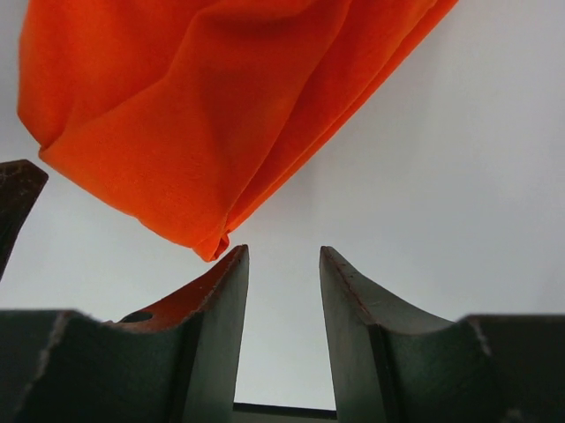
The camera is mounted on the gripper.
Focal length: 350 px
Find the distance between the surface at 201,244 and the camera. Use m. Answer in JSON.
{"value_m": 0.17}
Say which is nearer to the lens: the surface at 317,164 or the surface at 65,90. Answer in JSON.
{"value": "surface at 65,90"}
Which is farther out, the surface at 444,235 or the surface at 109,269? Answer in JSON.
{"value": "surface at 109,269"}
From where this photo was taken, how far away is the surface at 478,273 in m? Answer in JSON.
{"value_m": 0.22}
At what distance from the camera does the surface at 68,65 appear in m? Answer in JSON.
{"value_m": 0.15}
